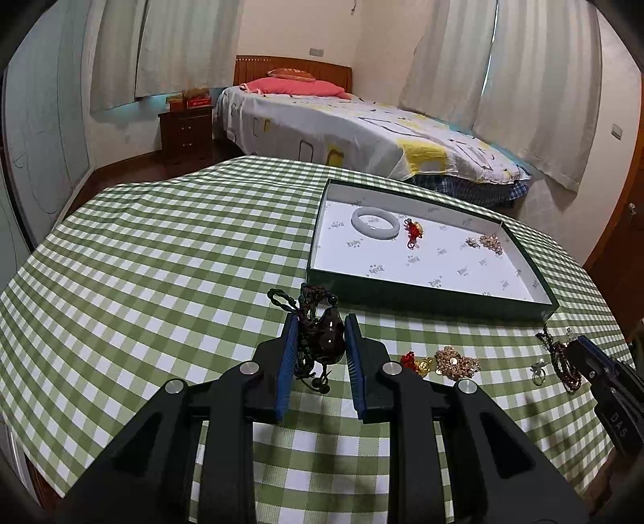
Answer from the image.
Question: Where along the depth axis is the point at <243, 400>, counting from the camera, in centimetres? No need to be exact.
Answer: 6 centimetres

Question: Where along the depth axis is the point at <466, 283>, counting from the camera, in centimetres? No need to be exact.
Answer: 27 centimetres

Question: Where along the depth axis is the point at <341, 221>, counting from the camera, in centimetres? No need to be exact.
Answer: 34 centimetres

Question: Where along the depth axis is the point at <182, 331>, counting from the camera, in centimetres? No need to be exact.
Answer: 18 centimetres

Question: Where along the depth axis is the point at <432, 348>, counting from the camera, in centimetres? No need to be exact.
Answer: 20 centimetres

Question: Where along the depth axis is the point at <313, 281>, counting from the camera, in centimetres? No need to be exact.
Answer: 21 centimetres

